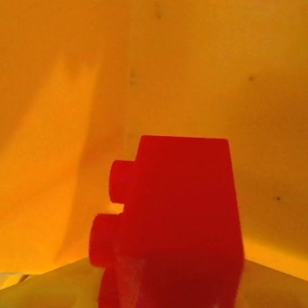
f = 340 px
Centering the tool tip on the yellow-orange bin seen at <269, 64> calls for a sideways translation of 3.4 centimetres right.
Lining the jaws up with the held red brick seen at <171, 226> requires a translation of 0.1 centimetres right and 3.5 centimetres up.
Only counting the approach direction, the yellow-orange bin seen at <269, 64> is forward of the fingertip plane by 3.8 centimetres.
